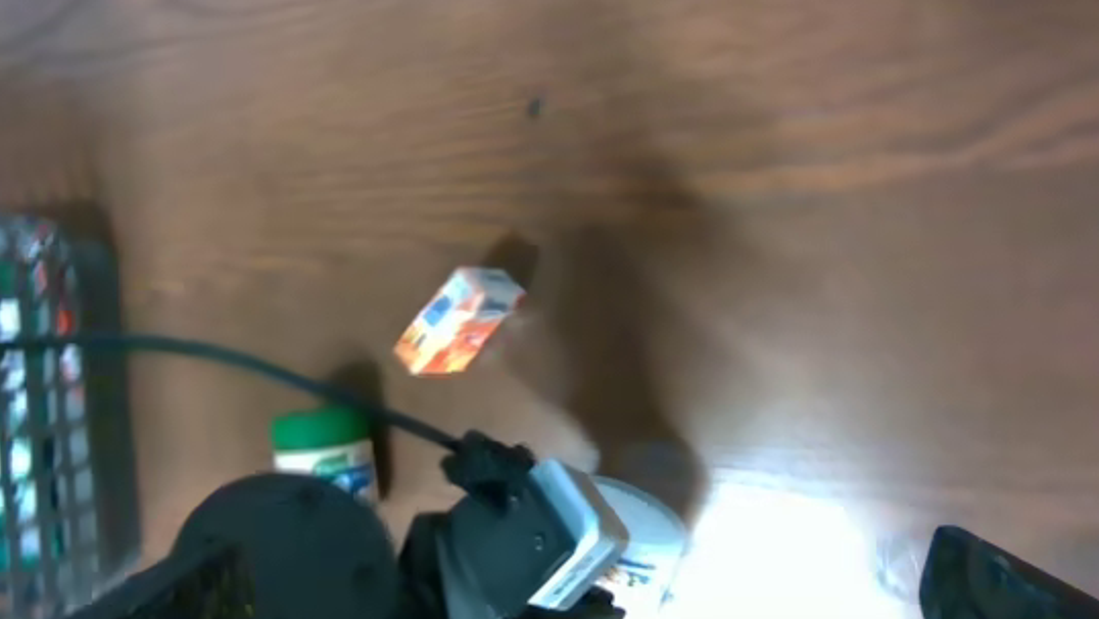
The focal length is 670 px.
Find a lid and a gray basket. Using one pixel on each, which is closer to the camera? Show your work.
Lid: pixel (329, 425), depth ≈ 46.0 cm
Gray basket: pixel (35, 534), depth ≈ 53.6 cm
Depths: 46.0 < 53.6
Closer: lid
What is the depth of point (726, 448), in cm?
39.6
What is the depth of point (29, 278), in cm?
53.7
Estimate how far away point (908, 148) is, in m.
0.34
